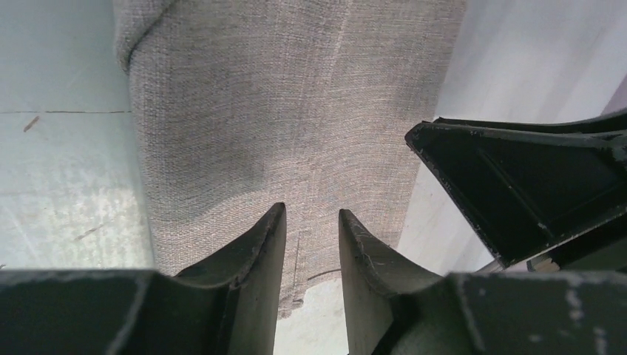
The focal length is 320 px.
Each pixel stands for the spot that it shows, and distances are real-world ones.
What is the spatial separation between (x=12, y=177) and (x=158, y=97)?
0.054 metres

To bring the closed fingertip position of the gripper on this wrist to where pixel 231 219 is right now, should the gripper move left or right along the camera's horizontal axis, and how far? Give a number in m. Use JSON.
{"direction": "left", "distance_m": 0.040}

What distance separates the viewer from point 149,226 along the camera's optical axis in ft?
0.438

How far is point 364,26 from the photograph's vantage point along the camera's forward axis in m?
0.150

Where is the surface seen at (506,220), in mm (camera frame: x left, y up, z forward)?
(-91, -19, 149)

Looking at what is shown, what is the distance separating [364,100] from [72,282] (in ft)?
0.525

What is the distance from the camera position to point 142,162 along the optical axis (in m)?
0.114

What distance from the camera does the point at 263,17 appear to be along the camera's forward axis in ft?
0.384

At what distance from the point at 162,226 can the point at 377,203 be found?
0.136 meters

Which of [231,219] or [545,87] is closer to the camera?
[231,219]

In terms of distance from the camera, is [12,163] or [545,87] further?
[545,87]

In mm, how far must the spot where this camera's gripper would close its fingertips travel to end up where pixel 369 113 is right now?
71

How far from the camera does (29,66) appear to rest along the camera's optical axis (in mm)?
92

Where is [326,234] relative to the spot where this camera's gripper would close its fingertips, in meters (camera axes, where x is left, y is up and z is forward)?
(-0.009, -0.020, 0.063)

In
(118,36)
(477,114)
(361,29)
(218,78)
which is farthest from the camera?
(477,114)

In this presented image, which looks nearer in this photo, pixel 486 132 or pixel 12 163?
pixel 12 163

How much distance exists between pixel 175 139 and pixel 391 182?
0.142 meters

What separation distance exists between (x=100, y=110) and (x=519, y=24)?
0.281 meters

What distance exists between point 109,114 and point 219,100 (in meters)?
0.038

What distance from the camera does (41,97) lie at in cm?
9.7

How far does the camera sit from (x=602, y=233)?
0.462ft

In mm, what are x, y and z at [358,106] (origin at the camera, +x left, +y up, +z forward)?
(-24, 40, 174)

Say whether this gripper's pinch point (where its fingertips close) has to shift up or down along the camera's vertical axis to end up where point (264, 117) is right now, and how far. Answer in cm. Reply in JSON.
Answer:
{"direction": "up", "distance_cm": 4.5}

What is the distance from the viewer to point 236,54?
0.117 meters

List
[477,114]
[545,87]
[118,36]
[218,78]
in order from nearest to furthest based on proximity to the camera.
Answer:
[118,36], [218,78], [477,114], [545,87]

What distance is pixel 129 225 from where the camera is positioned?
0.442 feet

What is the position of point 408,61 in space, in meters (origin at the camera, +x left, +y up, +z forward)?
(-0.051, 0.065, 0.174)
